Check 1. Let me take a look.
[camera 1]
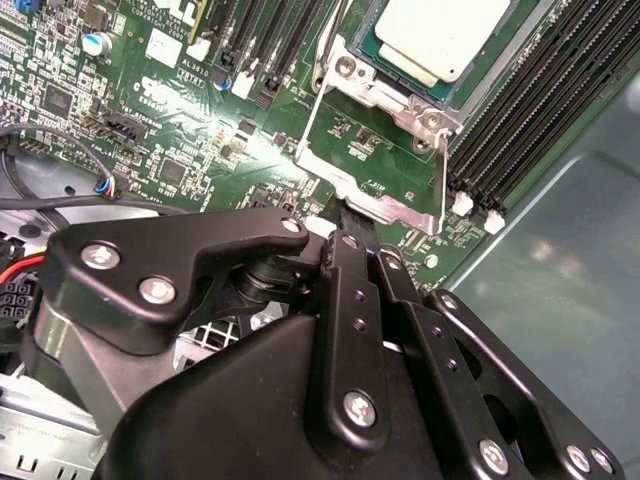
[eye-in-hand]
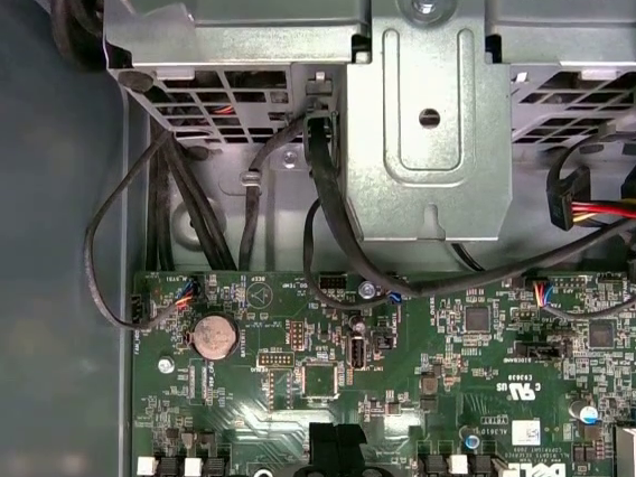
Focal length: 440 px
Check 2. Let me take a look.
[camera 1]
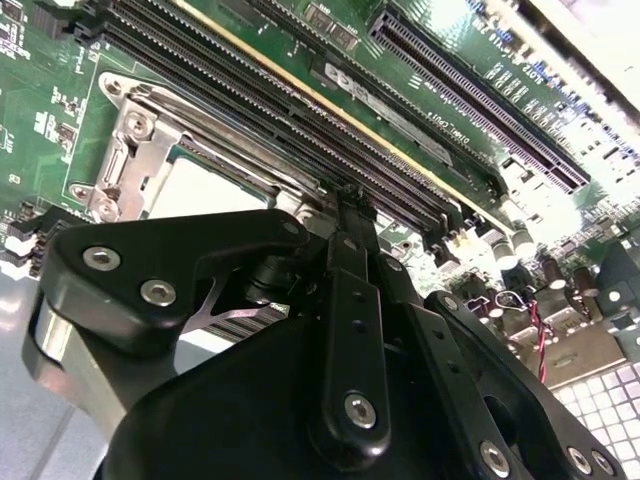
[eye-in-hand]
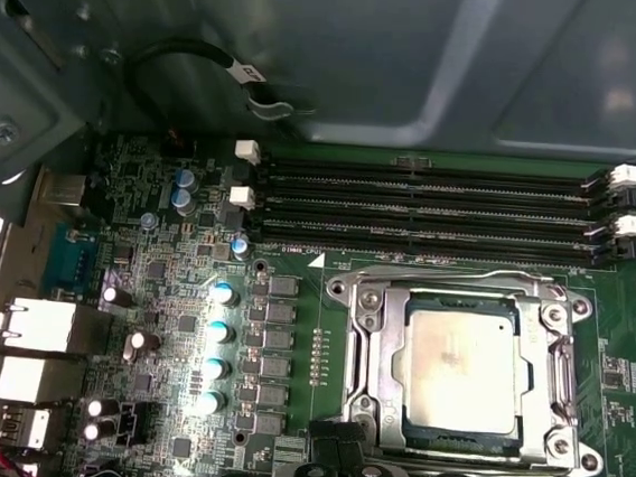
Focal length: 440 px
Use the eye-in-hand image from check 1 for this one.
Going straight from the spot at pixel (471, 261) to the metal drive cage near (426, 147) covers 0.099 metres.
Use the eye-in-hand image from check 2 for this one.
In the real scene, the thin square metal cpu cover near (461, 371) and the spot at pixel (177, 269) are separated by 0.118 metres, point to point.
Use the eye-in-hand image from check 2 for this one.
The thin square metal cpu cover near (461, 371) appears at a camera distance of 0.160 metres.
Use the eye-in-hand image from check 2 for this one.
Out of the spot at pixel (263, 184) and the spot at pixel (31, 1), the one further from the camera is the spot at pixel (263, 184).
